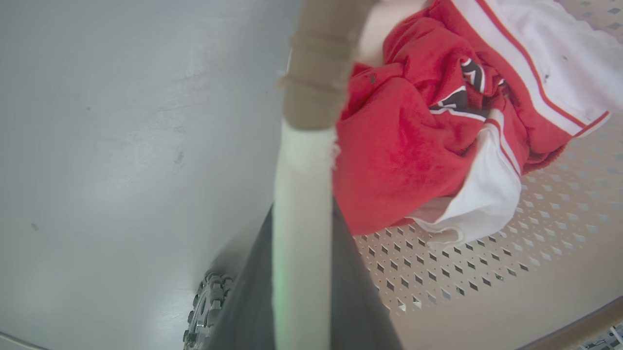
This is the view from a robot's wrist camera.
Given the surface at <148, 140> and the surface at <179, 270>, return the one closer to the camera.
The surface at <148, 140>.
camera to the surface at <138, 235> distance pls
394 mm.
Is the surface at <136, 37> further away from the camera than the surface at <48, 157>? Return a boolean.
False
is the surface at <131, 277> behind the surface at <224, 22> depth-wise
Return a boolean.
True
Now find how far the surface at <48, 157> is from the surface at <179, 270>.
272 mm.
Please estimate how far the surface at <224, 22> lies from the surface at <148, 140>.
185 mm.
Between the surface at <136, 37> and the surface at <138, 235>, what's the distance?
305 mm.
